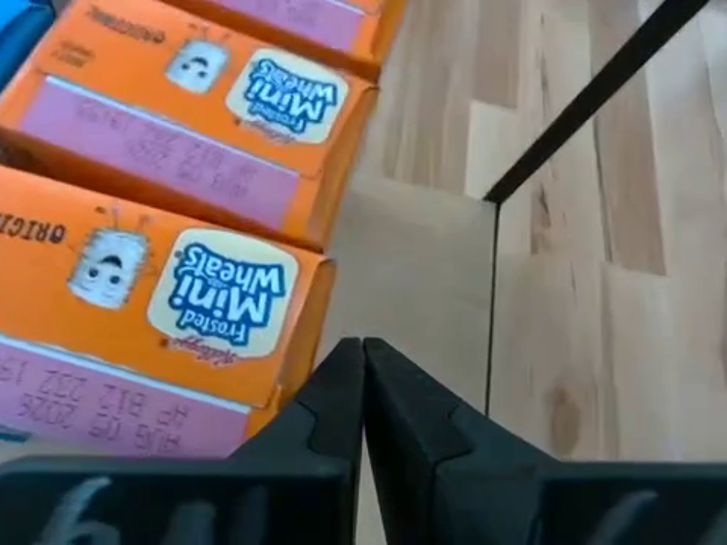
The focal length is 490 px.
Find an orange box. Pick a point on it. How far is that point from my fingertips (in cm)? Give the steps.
Where the fingertips would meet: pixel (368, 362), depth ~ 11.0 cm
Orange box: pixel (99, 323), depth ~ 8.0 cm
Ahead = object depth - fingertip depth = 8.0 - 11.0 = -3.0 cm
Right of the fingertips ~ -4.7 cm
Down from the fingertips ~ -1.2 cm
Total distance = sqrt(ahead**2 + right**2 + down**2) = sqrt((-3.0)**2 + (-4.7)**2 + (-1.2)**2) = 5.7 cm
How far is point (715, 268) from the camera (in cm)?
30.9
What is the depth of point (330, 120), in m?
0.102
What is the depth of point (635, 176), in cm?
32.7
